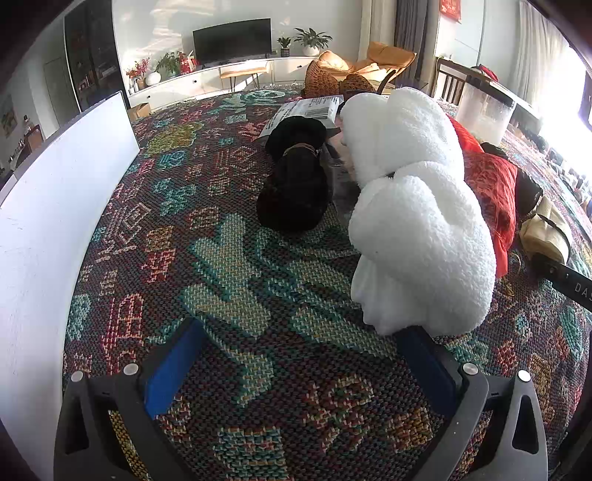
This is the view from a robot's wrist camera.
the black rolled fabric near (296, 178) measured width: 3.7 centimetres.
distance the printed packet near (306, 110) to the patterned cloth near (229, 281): 19.5 centimetres.
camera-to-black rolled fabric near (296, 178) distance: 12.9 centimetres.
